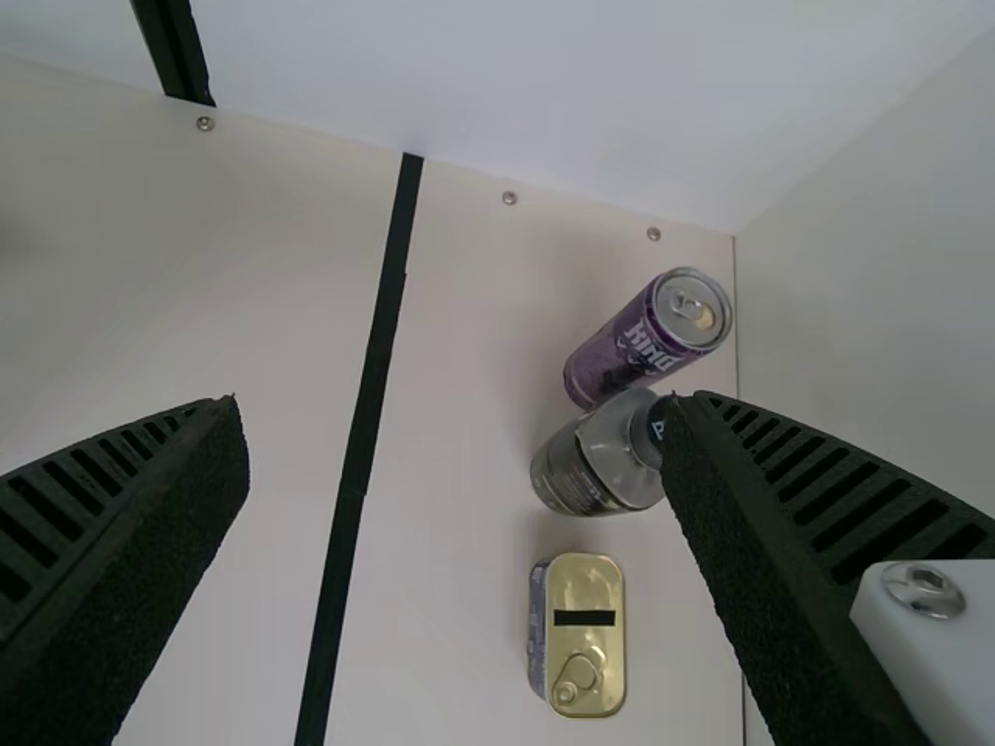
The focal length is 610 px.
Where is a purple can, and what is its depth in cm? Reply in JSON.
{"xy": [678, 319], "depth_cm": 36.3}
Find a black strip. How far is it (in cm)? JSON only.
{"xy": [167, 24], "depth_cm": 42.7}
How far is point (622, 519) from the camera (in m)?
0.476
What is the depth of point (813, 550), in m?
0.073
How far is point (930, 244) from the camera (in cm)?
38.2
